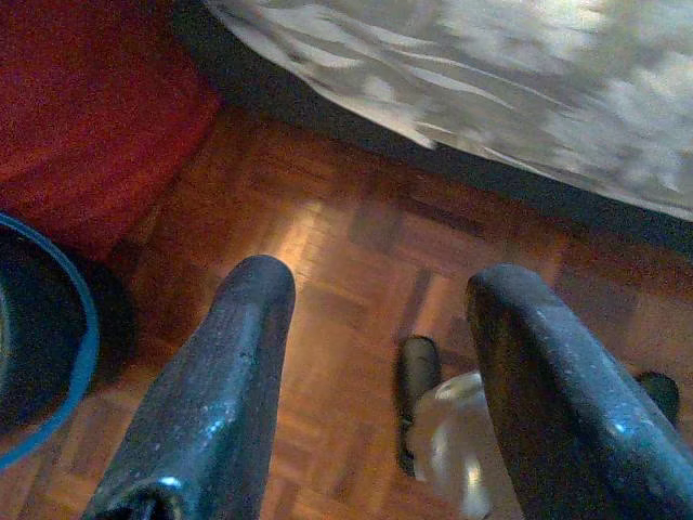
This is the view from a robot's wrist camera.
**Question:** Does the point at (508, 127) lie farther from the camera than the point at (684, 320)?
Options: No | Yes
**Answer:** No

**Question:** Distance of the point at (530, 494) from camera < 11cm?
Options: No | Yes
**Answer:** Yes

**Question:** distance camera the point at (414, 96)
Options: 198.3cm | 92.7cm | 43.3cm
**Answer:** 43.3cm

**Question:** How far does the camera sit from the point at (23, 273)?
Options: 19.5cm | 12.8cm | 44.9cm | 29.6cm
**Answer:** 44.9cm

**Question:** What's the as-the-crow-flies distance from the point at (617, 152) to the point at (508, 127)?
Options: 9.8cm | 13.8cm | 19.3cm
**Answer:** 9.8cm

